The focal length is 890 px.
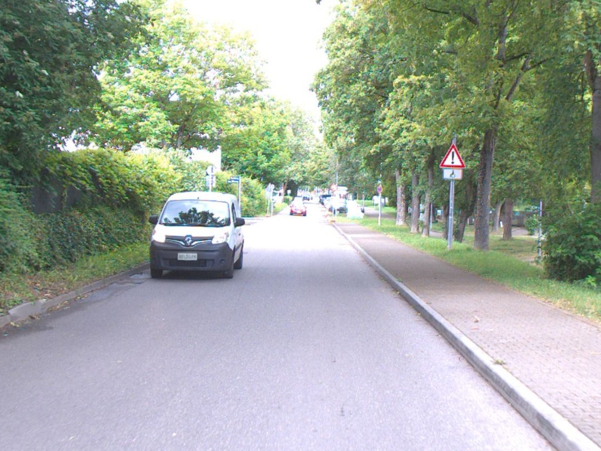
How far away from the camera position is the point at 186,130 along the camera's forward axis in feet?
195

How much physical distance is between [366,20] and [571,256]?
26.6 meters

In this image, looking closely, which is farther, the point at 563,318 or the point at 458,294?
the point at 458,294

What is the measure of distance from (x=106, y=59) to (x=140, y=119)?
131ft

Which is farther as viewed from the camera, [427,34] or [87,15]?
[427,34]

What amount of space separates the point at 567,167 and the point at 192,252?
785cm

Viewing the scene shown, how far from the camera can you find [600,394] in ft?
22.6

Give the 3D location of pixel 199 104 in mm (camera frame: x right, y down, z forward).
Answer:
(-6265, -7208, 55798)

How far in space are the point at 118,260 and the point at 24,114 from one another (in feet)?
23.5

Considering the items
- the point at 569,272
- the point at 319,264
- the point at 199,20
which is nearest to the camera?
the point at 569,272

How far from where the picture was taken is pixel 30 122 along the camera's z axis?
12.8 m

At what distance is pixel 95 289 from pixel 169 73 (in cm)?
4461

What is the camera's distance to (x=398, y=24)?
25537mm

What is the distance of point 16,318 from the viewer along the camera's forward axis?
11.8 m

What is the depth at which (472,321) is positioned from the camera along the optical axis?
11.2 meters

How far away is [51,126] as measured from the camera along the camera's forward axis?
12.9m

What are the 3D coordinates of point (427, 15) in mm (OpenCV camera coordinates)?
(3701, -5828, 25772)

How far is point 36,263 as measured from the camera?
15583mm

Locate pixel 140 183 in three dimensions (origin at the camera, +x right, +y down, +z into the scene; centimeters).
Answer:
(-427, -107, 2402)

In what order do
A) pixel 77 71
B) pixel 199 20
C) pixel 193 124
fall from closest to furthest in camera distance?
1. pixel 77 71
2. pixel 199 20
3. pixel 193 124

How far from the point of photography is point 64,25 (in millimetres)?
12870

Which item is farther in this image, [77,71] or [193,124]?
[193,124]

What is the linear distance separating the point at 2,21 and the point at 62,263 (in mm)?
5940
